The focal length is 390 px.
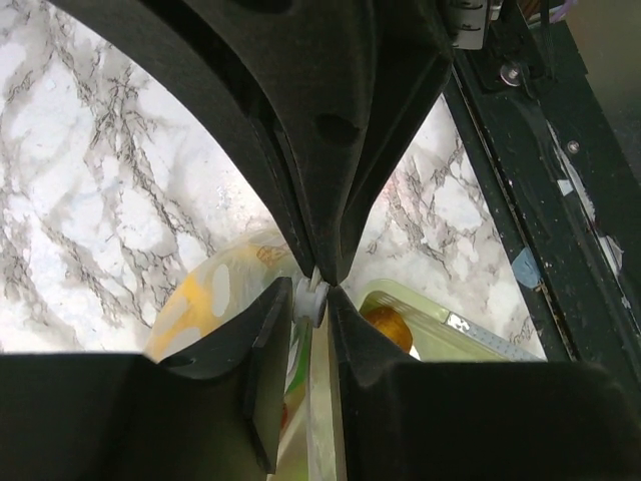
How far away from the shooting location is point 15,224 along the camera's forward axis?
0.382 metres

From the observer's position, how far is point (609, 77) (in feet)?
1.336

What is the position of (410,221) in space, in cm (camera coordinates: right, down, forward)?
(8.5, -2.3, 38.5)

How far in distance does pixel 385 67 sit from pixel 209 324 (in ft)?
0.578

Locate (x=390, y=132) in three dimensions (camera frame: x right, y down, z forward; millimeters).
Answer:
(18, -30, 103)

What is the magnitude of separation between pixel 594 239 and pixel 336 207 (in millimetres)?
390

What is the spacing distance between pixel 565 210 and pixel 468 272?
118 millimetres

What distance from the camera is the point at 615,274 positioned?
376 mm

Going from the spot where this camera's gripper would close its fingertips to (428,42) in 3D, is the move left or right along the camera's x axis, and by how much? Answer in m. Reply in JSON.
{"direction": "right", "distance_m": 0.030}

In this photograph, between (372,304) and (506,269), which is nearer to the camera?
(372,304)

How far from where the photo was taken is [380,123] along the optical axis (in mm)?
103

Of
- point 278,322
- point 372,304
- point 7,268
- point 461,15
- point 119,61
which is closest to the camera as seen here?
point 461,15

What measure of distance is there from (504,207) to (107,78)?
434mm

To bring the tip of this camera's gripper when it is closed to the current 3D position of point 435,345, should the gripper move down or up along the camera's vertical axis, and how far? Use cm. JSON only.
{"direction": "down", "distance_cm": 7.3}

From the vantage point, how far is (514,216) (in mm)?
400

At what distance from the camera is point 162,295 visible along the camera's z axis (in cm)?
37.2

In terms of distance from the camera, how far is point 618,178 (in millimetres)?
390

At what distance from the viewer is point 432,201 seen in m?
0.389

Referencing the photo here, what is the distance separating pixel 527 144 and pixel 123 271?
1.382ft

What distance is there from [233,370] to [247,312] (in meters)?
0.042

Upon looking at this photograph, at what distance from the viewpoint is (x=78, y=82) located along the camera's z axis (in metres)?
0.406

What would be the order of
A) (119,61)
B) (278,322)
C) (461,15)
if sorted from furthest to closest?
(119,61) → (278,322) → (461,15)

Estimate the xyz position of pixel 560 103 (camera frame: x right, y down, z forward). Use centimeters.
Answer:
(24.7, -14.7, 40.3)

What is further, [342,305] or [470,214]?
[470,214]

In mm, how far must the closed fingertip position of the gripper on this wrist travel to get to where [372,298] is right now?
164

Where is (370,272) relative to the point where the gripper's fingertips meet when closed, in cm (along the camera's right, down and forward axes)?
(5.1, 0.7, 22.8)

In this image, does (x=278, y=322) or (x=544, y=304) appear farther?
(x=544, y=304)
